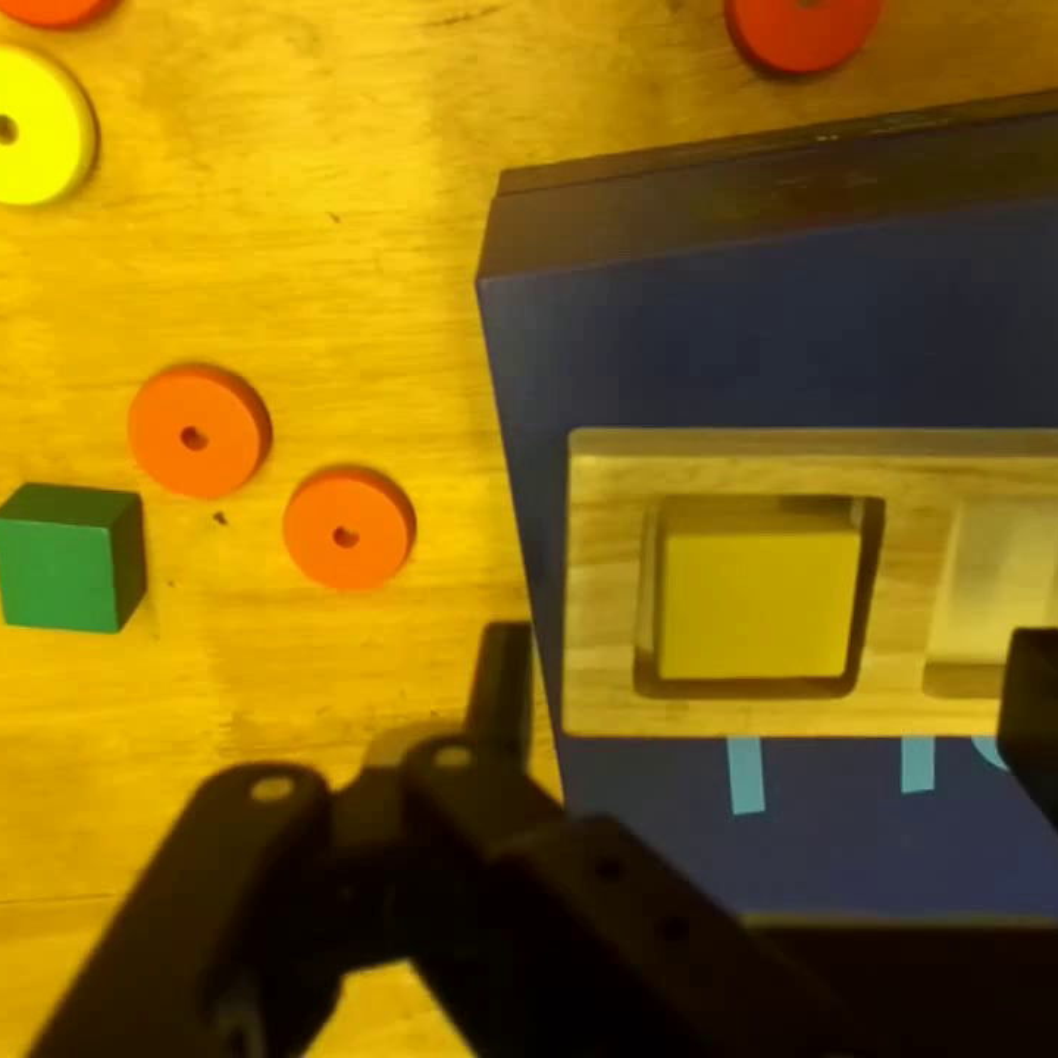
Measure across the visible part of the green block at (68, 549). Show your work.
Real span ~ 4.0 cm
Opposite edges: (62, 629), (74, 486)
Span in the image = sqrt((74 - 62)**2 + (629 - 486)**2) = 144 px
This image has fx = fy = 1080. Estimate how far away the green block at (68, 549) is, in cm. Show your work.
Depth = focal length * real span / span in the image = 1080 * 4.0 / 144 = 30.0 cm
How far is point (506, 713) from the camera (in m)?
0.132
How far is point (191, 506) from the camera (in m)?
0.312
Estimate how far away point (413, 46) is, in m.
0.261
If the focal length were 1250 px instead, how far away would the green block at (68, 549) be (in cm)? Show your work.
Depth = focal length * real span / span in the image = 1250 * 4.0 / 144 = 34.7 cm
